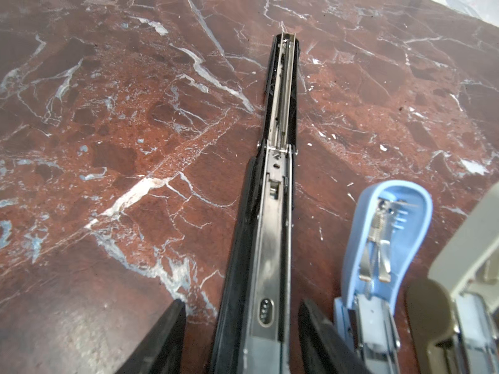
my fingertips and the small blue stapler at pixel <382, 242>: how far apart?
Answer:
The gap is 3.0 inches.
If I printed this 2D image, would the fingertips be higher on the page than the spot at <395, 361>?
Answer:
Yes.
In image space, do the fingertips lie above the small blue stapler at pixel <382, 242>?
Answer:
No.
